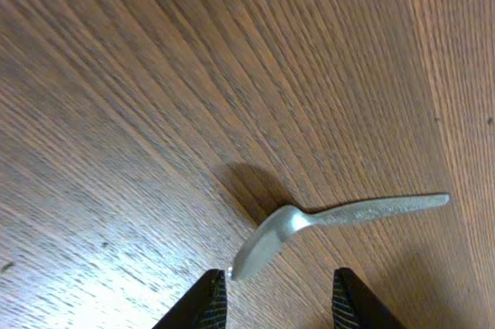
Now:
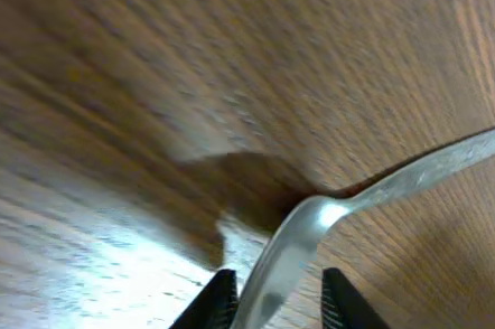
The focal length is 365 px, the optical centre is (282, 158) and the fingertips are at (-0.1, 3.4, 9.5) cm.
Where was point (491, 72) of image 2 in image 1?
[454, 157]
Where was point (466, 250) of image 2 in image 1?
[431, 271]
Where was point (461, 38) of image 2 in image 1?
[440, 139]
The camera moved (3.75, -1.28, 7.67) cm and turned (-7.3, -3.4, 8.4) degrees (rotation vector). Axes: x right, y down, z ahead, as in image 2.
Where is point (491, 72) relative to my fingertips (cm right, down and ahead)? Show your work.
In image 1: (454, 157)
Lens distortion: small
Without the rotation = (454, 157) rotated by (7.3, 3.4, -8.4) degrees = (478, 82)
Shift in x = 478 − 491 = -13 px
Pixels from centre = 478 − 282 = 196 px
Depth = (focal length × move right − pixels from centre × move ahead) ÷ shift = (365 × 3.75 − 196 × 7.67) ÷ (-13) = (1368.75 − 1503.32) ÷ (-13) = -134.57 ÷ (-13) = 10.4 cm
Right of the camera = (x − centre x) × depth ÷ focal length = (491 − 282) × 10.4 ÷ 365 = 6.0 cm
Down from the camera = (y − centre y) × depth ÷ focal length = (72 − 158) × 10.4 ÷ 365 = -2.5 cm
From the fingertips = (right, down, depth) − fingertips = (6.0, -2.5, 10.4) − (-0.1, 3.4, 9.5) = (6.1, -5.9, 0.9) cm
Would the fingertips close on that exact spot? no
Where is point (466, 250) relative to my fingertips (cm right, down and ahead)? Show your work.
In image 1: (431, 271)
Lens distortion: small
Without the rotation = (431, 271) rotated by (7.3, 3.4, -8.4) degrees = (464, 200)
Shift in y = 200 − 250 = -50 px
Pixels from centre = 200 − 158 = 42 px
Depth = (focal length × move down − pixels from centre × move ahead) ÷ shift = (365 × (-1.28) − 42 × 7.67) ÷ (-50) = (-467.2 − 322.14) ÷ (-50) = -789.34 ÷ (-50) = 15.8 cm
Right of the camera = (x − centre x) × depth ÷ focal length = (466 − 282) × 15.8 ÷ 365 = 8.0 cm
Down from the camera = (y − centre y) × depth ÷ focal length = (250 − 158) × 15.8 ÷ 365 = 4.0 cm
From the fingertips = (right, down, depth) − fingertips = (8.0, 4.0, 15.8) − (-0.1, 3.4, 9.5) = (8.1, 0.6, 6.3) cm
Would the fingertips close on that exact spot? no
